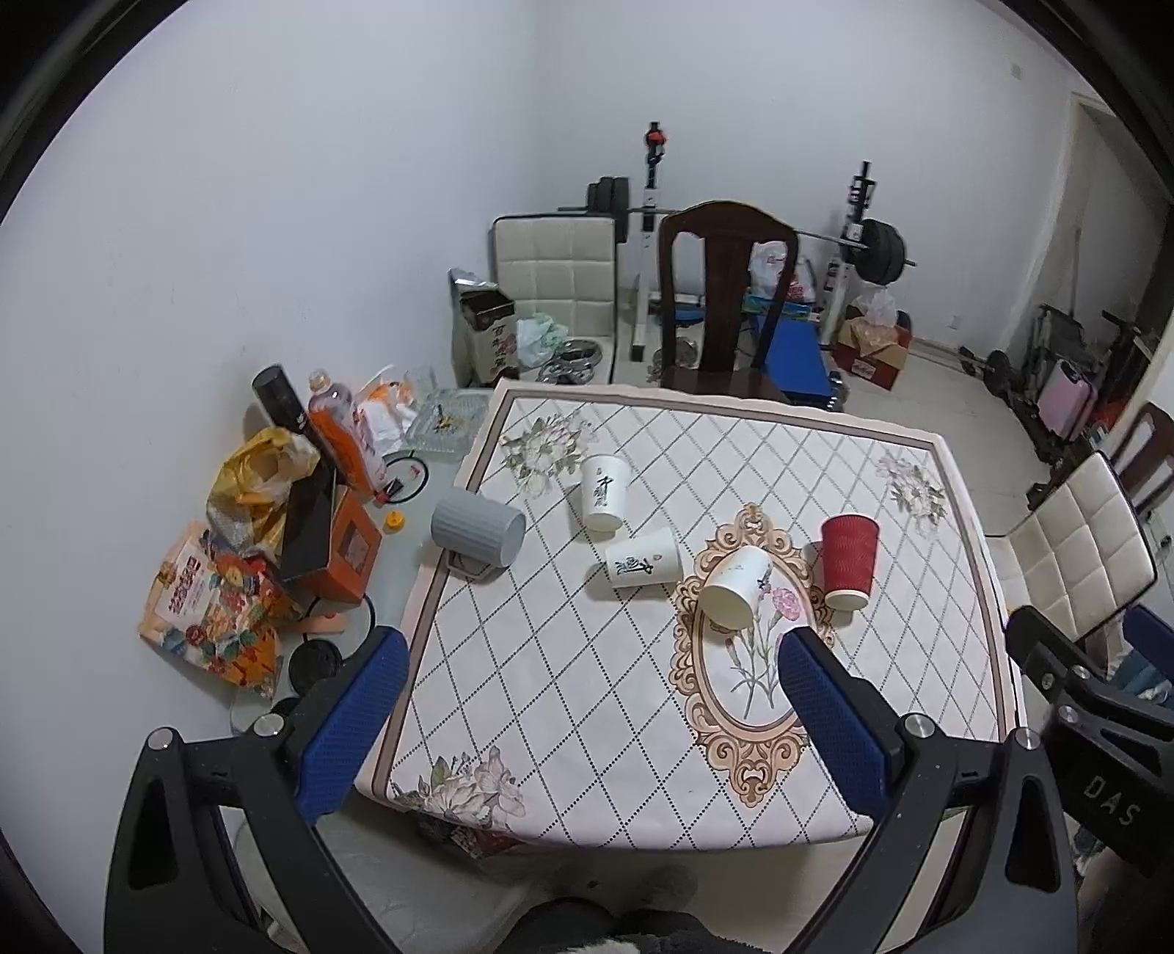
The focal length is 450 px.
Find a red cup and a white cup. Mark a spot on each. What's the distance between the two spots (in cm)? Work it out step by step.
Red cup: pixel (850, 534), depth ≈ 50.5 cm
White cup: pixel (731, 594), depth ≈ 47.2 cm
Difference across the image ≈ 18.4 cm
Depth difference = 50.5 - 47.2 = 3.3 cm
Distance = √(difference across the image² + depth difference²) = √(18.4² + 3.3²) = 18.7 cm
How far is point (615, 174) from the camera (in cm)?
175.5
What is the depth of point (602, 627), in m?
0.52
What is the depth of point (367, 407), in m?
0.67
